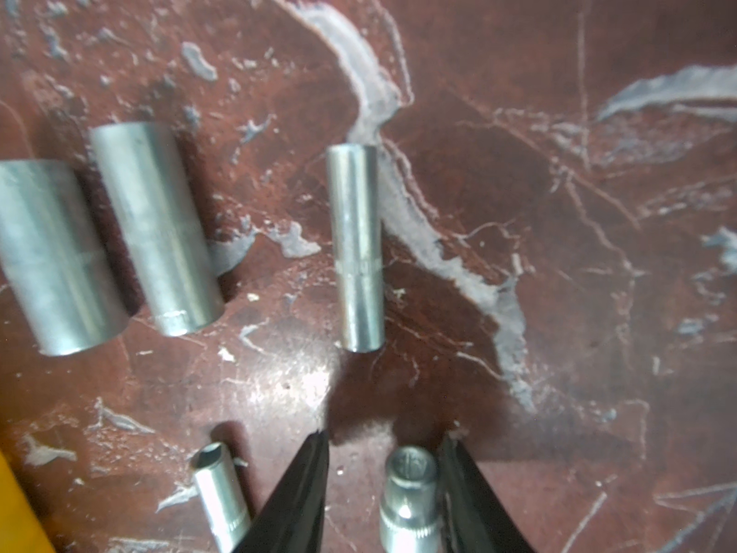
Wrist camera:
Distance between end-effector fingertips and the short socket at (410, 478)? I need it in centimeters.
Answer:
1.1 centimeters.
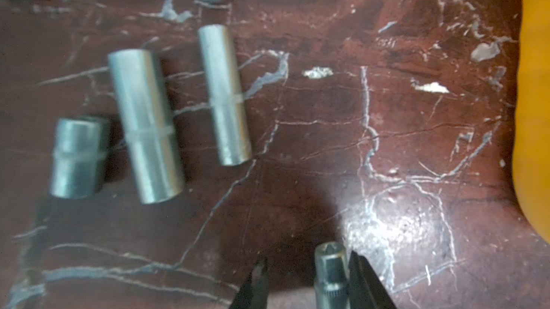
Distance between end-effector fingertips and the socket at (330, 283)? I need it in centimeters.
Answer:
0.9 centimeters.
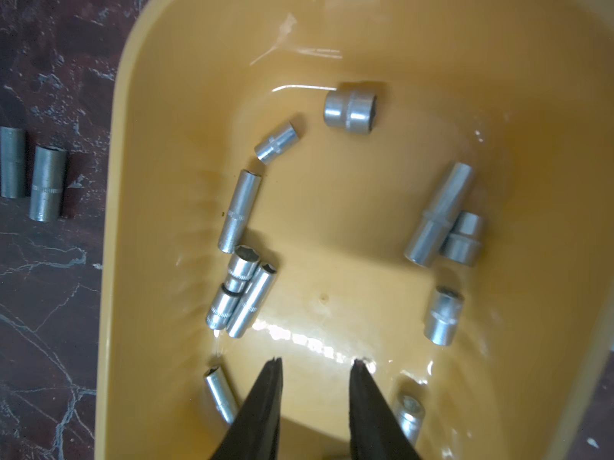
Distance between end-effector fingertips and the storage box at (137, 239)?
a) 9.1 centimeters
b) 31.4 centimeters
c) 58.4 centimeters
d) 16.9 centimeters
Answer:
a
